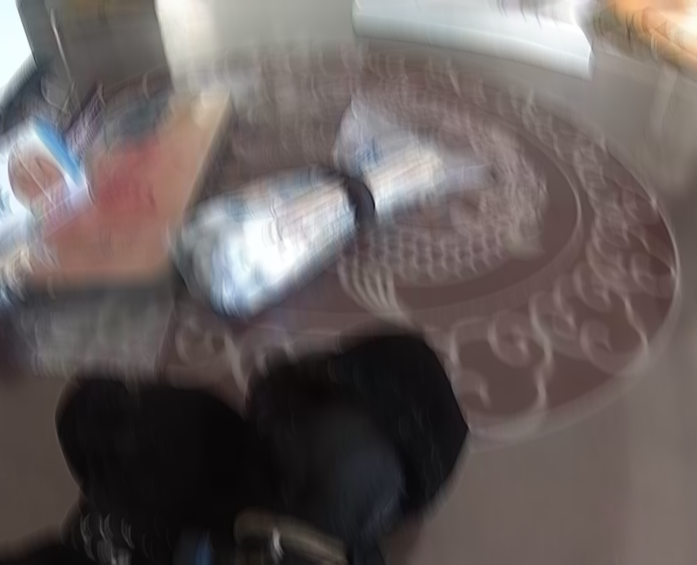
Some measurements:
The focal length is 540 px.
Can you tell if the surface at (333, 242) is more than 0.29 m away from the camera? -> no
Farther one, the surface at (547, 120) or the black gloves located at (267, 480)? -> the surface at (547, 120)
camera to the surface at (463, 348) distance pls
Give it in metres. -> 0.190 m
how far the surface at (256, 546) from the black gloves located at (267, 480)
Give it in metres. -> 0.016 m
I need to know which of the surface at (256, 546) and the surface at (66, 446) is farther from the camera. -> the surface at (66, 446)
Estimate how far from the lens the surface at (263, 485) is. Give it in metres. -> 0.111 m
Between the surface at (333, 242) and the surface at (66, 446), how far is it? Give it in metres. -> 0.122 m
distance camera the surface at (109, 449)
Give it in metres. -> 0.114 m
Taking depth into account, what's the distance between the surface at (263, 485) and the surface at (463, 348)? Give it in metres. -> 0.102 m
